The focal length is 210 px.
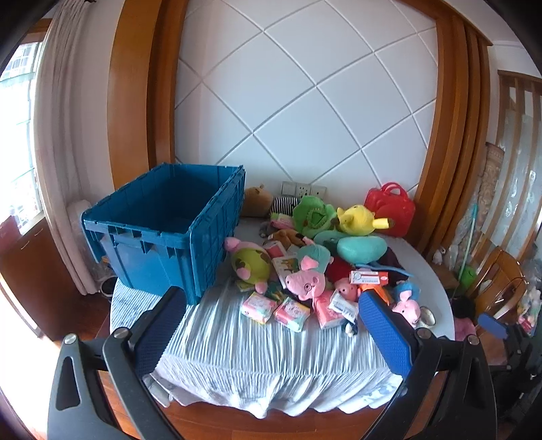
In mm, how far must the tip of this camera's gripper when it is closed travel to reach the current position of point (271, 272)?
555

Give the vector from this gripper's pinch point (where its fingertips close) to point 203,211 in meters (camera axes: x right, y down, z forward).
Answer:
(-0.167, -0.080, 0.378)

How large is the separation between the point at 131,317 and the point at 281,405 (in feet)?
2.162

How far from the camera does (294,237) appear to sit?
853 mm

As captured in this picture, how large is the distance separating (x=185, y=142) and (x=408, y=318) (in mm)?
1326

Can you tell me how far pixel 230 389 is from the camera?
0.512m

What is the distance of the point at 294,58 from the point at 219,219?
901 mm

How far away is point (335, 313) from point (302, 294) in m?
0.119

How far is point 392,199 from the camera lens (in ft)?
3.288

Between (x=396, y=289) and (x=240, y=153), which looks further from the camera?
(x=240, y=153)

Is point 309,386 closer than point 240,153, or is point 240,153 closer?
point 309,386

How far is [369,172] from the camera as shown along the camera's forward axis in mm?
1088

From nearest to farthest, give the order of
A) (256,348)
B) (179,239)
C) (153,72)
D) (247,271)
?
(179,239), (256,348), (247,271), (153,72)

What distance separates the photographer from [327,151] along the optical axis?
3.435 ft

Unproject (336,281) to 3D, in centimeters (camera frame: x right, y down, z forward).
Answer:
(22.9, 18.0, 68.1)

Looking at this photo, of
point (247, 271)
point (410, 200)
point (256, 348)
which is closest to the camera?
point (256, 348)

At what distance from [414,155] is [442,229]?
55.3cm

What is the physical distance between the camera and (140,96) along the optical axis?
0.748 m

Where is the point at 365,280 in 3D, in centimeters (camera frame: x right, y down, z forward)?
(31.3, 16.8, 62.4)

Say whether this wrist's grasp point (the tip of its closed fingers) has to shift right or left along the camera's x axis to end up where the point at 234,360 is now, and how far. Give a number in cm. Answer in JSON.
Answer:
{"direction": "left", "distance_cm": 9.3}

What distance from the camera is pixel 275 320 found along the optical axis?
23.50 inches

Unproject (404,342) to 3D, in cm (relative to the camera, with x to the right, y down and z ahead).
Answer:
(5.8, 4.8, 6.5)

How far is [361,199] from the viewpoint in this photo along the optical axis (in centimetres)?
117.9

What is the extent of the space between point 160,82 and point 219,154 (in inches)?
21.41

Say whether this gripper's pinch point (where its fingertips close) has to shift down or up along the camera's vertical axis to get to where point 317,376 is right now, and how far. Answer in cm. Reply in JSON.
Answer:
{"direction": "down", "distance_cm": 36.1}

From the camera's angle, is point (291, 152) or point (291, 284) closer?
point (291, 284)

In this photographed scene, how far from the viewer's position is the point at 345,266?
0.707 meters
